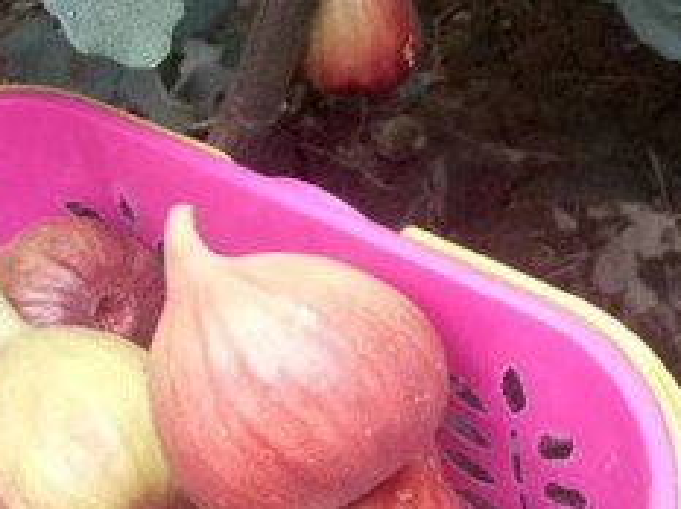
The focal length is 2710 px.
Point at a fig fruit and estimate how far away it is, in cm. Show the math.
Location: (287, 381)
Endpoints: (165, 305), (407, 457)
Span in pixels = √((407 - 165)² + (457 - 305)²) = 286 px
Physical span ≈ 6.1 cm
Depth = focal length × physical span / span in pixels = 2710 × 6.1 / 286 = 57.8 cm
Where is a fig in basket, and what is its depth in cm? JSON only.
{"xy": [68, 440], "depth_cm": 59.4}
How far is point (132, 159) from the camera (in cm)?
66.5
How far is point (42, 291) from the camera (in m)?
0.640
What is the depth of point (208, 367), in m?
0.577
